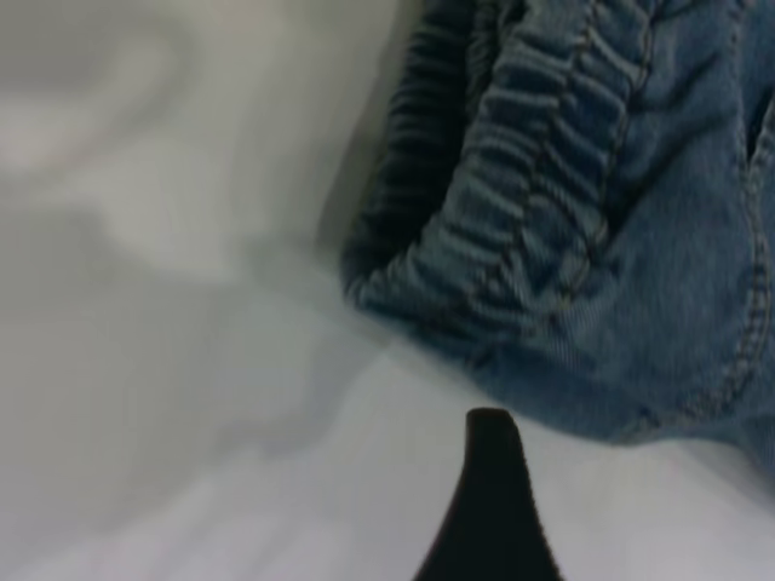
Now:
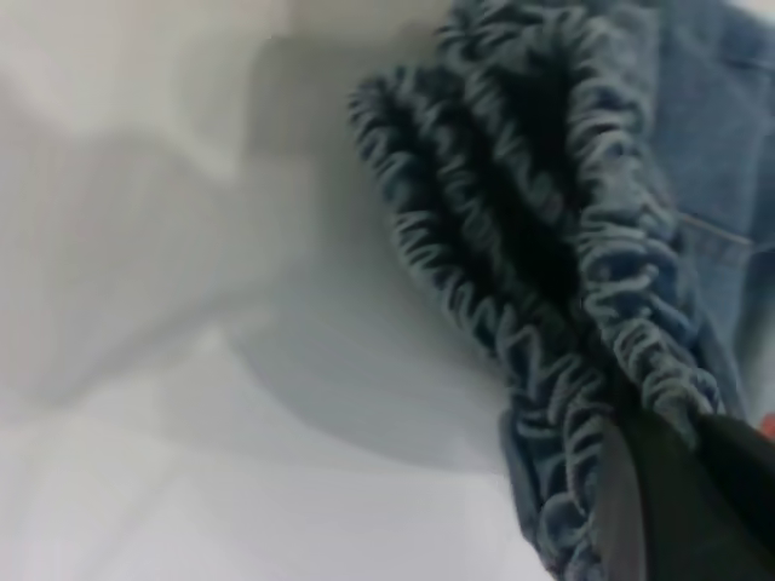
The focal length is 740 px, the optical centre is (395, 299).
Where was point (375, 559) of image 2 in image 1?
hidden
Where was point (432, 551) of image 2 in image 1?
[589, 512]
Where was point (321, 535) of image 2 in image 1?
hidden
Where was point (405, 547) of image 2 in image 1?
[562, 505]
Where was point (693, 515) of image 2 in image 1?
on the gripper
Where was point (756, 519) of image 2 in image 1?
on the gripper
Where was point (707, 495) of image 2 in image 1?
on the gripper
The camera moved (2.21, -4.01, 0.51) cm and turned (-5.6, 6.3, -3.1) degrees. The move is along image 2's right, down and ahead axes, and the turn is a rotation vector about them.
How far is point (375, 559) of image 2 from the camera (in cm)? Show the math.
Same point in image 1: hidden, so can't triangulate
Depth by eye ~ 25.7 cm
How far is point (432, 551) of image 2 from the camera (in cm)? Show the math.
Same point in image 1: (589, 512)
Lens distortion: small
Corrected for the turn = (589, 512) rotated by (5.6, -6.3, 3.1) degrees = (491, 439)
Shift in y = 439 - 551 = -112 px
Pixels from centre = 439 - 299 = 140 px
Depth = (focal length * move down - pixels from centre * move ahead) / shift = (740 * (-4.01) - 140 * 0.51) / (-112) = (-2967.4 - 71.4) / (-112) = -3038.8 / (-112) = 27.1 cm
